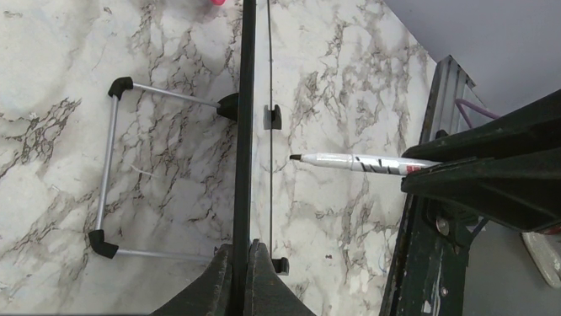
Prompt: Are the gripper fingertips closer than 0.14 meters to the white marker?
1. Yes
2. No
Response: 1.

